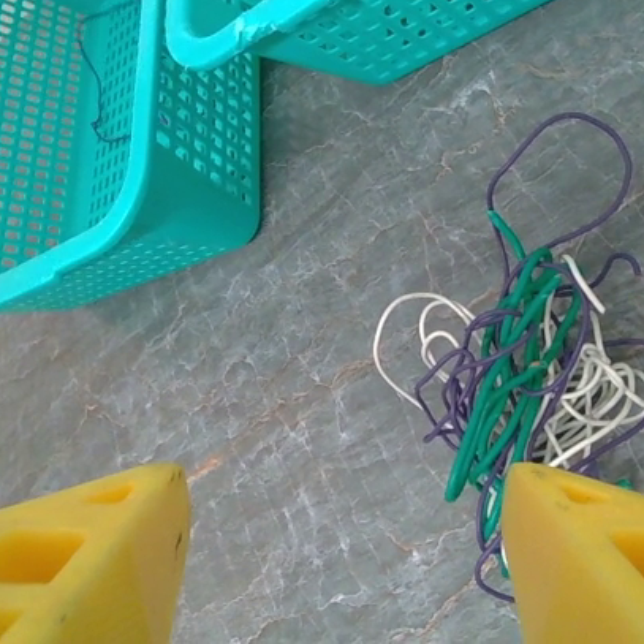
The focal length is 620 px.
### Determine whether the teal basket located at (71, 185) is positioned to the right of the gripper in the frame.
no

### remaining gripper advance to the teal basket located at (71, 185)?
38.3 centimetres or so.

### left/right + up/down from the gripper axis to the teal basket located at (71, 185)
It's 21.0 centimetres to the left and 8.5 centimetres down in the gripper's frame.

